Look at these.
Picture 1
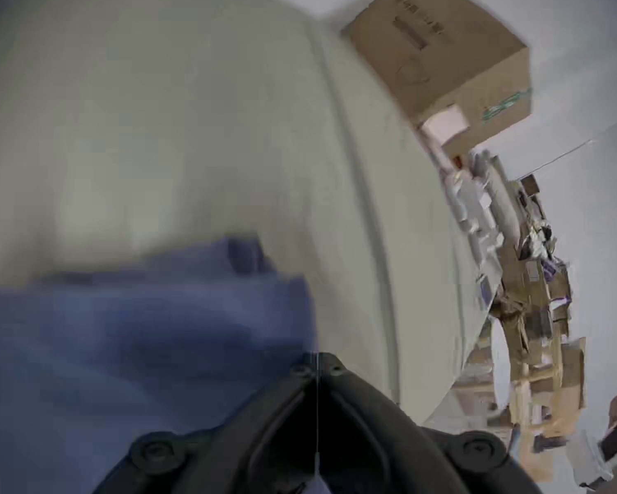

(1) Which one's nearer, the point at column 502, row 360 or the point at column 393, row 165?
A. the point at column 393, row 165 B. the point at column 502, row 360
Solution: A. the point at column 393, row 165
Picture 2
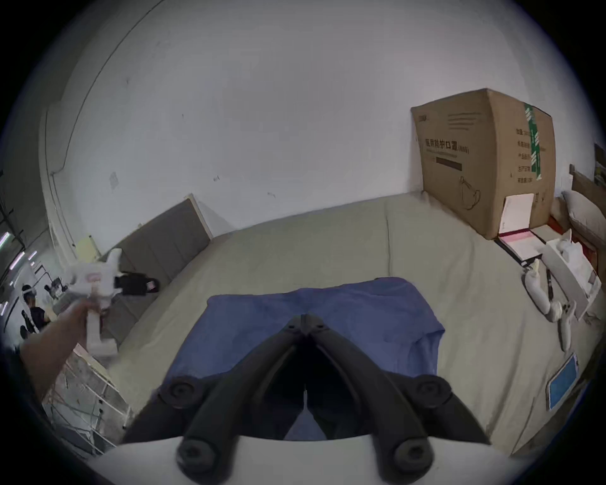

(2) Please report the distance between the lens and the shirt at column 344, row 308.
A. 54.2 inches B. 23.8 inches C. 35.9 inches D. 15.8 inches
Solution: D. 15.8 inches
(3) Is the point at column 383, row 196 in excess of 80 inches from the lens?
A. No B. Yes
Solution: A. No
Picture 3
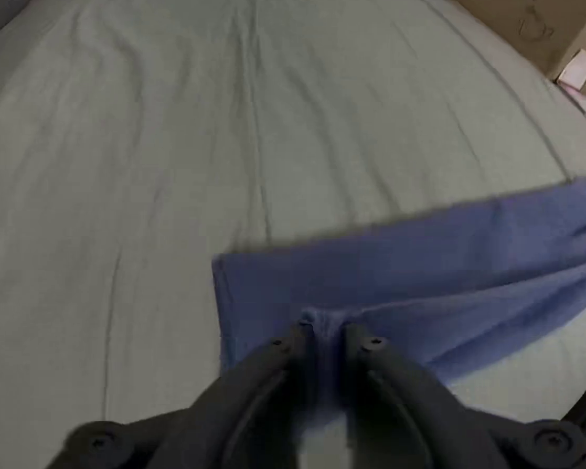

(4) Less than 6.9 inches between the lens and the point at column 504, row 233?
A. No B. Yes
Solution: A. No
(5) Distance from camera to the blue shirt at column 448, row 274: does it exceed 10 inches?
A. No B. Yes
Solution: A. No
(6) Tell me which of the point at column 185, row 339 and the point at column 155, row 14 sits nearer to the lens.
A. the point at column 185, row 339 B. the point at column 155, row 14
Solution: A. the point at column 185, row 339
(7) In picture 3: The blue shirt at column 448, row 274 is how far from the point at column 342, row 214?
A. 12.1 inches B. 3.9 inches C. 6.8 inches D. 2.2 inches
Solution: B. 3.9 inches
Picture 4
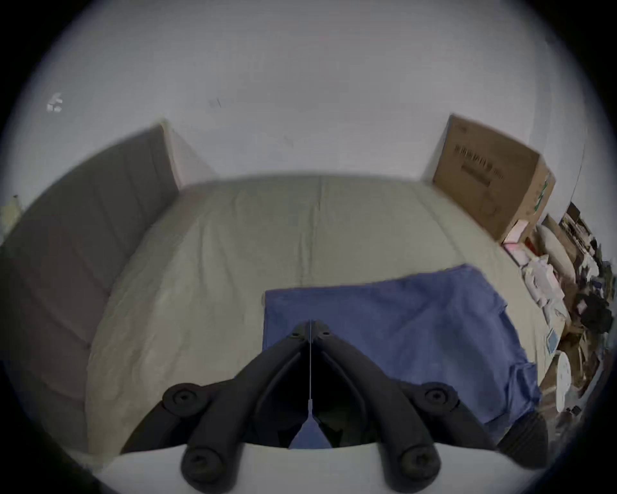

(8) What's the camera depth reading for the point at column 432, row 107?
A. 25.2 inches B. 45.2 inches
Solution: A. 25.2 inches
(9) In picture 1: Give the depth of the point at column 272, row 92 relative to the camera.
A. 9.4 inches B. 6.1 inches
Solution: A. 9.4 inches
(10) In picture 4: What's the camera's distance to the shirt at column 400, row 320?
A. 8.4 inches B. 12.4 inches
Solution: B. 12.4 inches
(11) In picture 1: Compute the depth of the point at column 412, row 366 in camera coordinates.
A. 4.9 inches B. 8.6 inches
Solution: B. 8.6 inches
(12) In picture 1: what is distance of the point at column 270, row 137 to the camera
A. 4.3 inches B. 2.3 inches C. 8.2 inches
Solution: C. 8.2 inches
